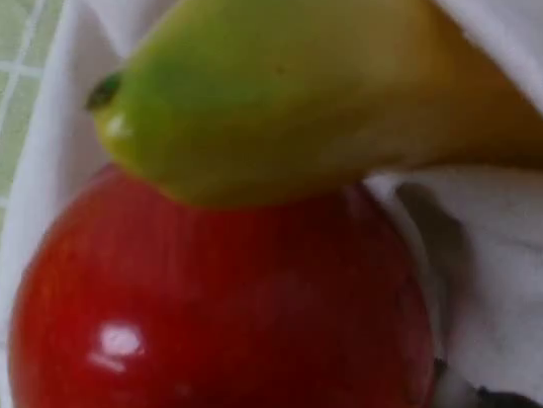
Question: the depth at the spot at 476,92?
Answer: 6.8in or so.

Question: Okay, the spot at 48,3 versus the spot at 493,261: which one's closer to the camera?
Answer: The spot at 493,261 is closer to the camera.

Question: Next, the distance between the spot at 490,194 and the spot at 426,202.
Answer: Looks like 0.5in.

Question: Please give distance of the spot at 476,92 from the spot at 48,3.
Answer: Estimated: 5.6in.

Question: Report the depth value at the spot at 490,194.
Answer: Somewhere near 7.8in.

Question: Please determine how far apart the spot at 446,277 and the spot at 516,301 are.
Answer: ~0.6in

